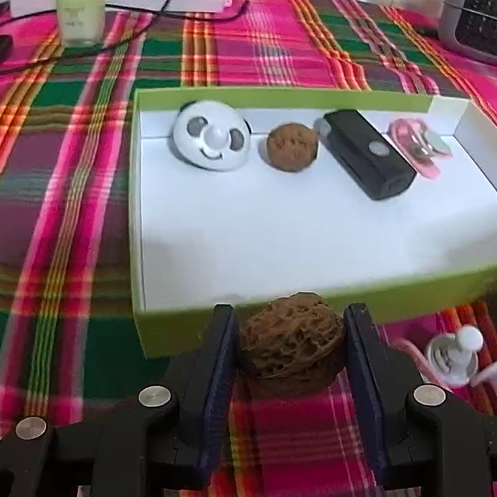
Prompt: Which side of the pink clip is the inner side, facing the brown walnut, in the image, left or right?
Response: left

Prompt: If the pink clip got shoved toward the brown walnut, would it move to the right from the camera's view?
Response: no

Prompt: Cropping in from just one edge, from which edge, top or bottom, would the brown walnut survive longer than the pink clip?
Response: top

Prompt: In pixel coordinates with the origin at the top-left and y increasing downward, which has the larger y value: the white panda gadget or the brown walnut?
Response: the brown walnut

